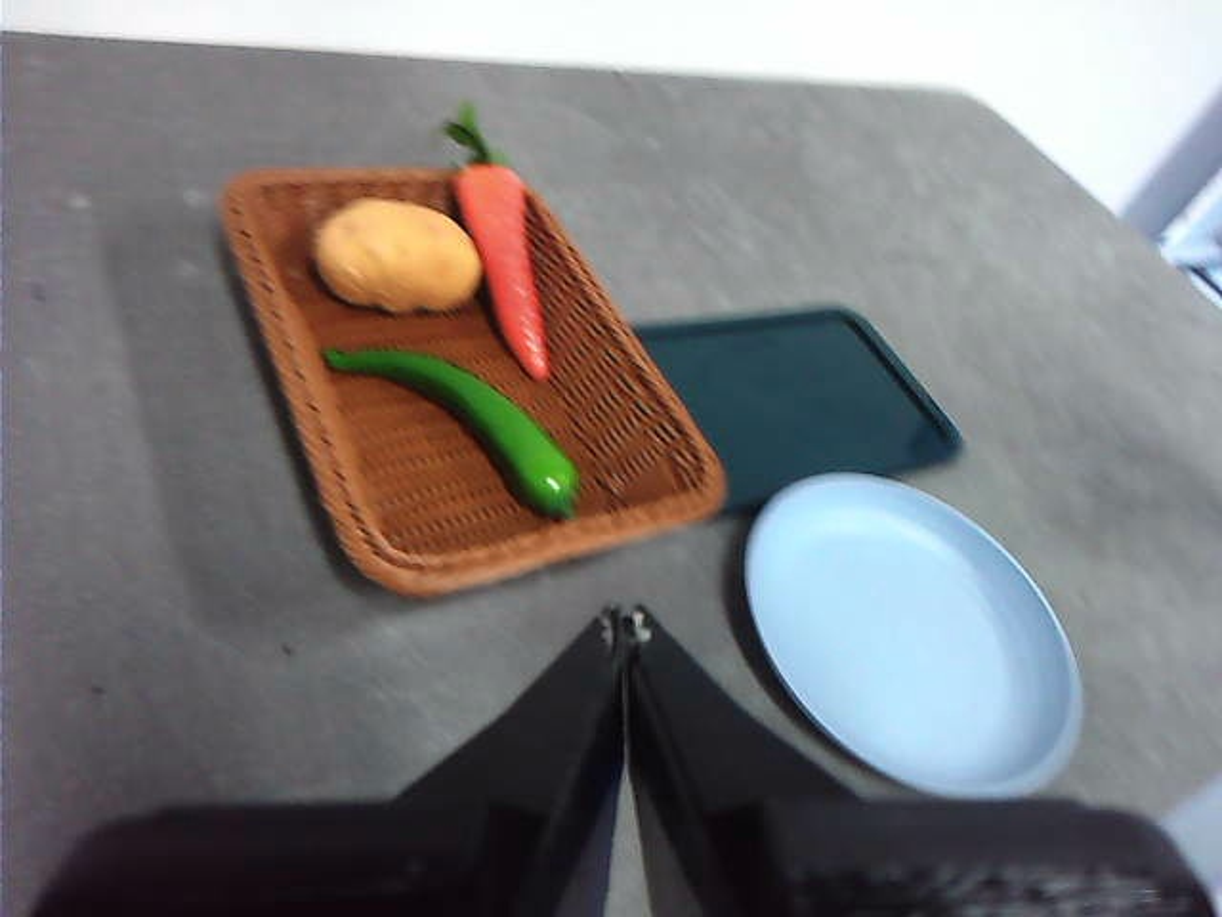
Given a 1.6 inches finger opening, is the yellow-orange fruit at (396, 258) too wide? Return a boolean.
true
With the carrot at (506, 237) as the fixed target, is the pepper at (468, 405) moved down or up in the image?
up
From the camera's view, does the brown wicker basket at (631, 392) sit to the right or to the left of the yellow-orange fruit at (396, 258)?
right
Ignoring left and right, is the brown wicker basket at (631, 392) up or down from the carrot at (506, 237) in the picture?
down
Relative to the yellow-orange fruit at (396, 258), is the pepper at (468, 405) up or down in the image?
down
